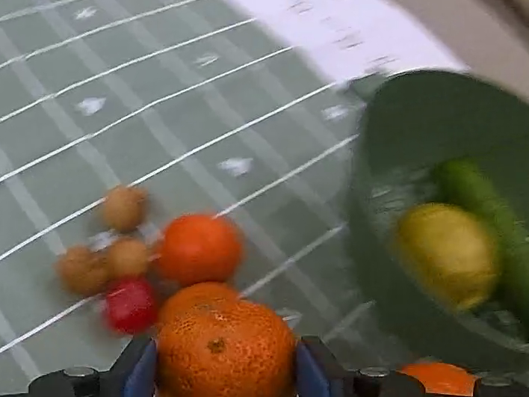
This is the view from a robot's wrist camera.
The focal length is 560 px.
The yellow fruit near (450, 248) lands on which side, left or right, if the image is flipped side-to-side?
left

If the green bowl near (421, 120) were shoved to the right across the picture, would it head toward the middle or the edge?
the edge

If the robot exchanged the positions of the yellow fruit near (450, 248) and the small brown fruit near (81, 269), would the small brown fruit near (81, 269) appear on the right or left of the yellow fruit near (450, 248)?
right

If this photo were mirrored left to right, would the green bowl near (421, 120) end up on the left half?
yes

